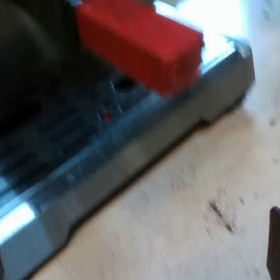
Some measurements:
1. How far does the pale wooden table at [225, 201] lie from the point of view of this shot (inches)? Reply in plain English.
Close to 12.7in.
2. How far does the spot at [225, 278] lie from the point of view of this shot (inches)? Reply in plain English.
Close to 10.9in.
3. How far does the espresso machine at [105, 172] lie from the point of view of this shot (inches)? Reply in plain English.
Close to 11.6in.
4. How far does the spot at [231, 70] lie from the point of view of this shot (inches)? Reply in plain English.
Close to 14.4in.
5. How far does the spot at [82, 239] lie from the point of view of this shot (inches)? Reply in plain English.
Close to 12.0in.
6. How far does the spot at [205, 105] lie from the point of view of this shot (inches)? Reply in plain English.
Close to 14.1in.
7. Measure how far the espresso machine at [105, 172] and the pale wooden table at [225, 201] are from each other. Report lengths in inches. Reply in plain English.
About 3.9in.
8. Estimate the camera's range to the spot at [11, 20]. Report lengths in inches. Reply in plain English.
The camera is 12.8in from the spot at [11, 20].
